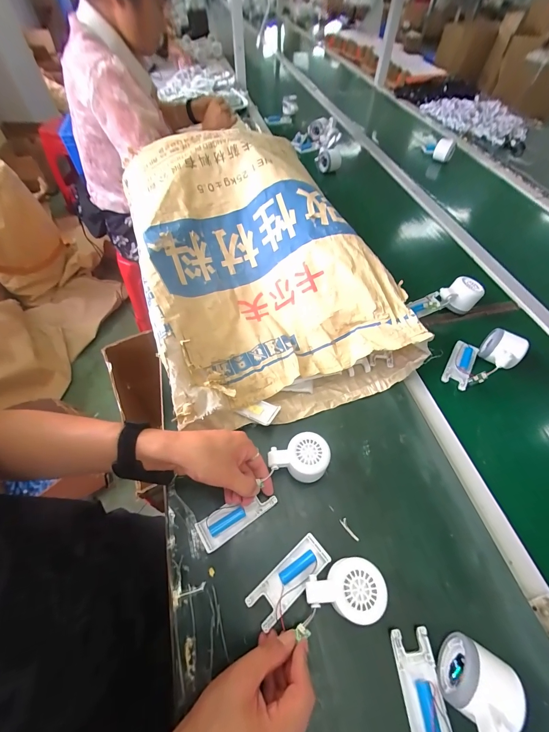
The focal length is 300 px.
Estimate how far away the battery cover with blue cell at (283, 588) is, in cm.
35.3
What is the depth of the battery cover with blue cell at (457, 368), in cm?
54.0
